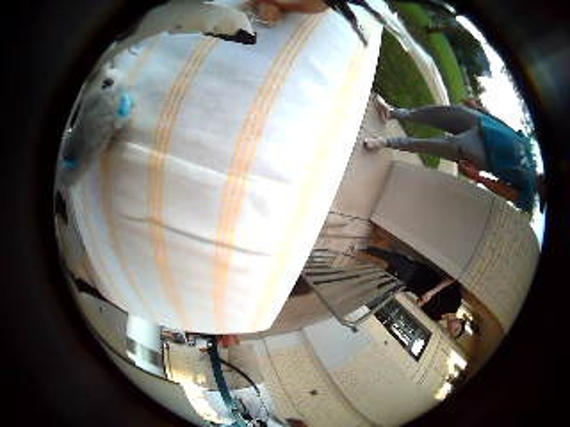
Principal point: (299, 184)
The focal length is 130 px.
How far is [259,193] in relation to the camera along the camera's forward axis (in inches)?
4.23

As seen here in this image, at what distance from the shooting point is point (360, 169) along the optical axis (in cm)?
116.4

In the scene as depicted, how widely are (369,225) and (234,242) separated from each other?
1772 millimetres

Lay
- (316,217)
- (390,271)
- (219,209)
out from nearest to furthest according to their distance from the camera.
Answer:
(219,209) → (316,217) → (390,271)

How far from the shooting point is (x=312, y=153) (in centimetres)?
11.4

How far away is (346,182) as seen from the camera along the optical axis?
1143 millimetres

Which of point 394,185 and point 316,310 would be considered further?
point 316,310

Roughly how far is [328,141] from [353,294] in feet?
1.372

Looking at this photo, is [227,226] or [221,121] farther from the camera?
[227,226]

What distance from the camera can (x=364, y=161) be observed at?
1145 millimetres

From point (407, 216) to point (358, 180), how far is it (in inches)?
25.24

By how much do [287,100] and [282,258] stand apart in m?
0.155

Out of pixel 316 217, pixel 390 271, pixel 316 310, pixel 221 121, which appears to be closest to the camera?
pixel 221 121

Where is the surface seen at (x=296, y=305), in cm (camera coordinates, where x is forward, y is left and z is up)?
(164.7, -0.8, -161.7)

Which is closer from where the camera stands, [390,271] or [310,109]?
[310,109]

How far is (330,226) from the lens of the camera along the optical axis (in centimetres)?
125.5

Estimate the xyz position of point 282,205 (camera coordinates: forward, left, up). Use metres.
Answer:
(0.120, 0.012, -0.008)

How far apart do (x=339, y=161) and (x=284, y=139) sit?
0.061m

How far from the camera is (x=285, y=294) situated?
0.170 metres

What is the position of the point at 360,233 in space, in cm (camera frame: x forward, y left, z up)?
(153.1, -80.5, -46.3)

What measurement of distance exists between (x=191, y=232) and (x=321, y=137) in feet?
0.463

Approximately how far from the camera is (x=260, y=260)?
5.18 inches

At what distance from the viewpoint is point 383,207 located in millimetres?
1354
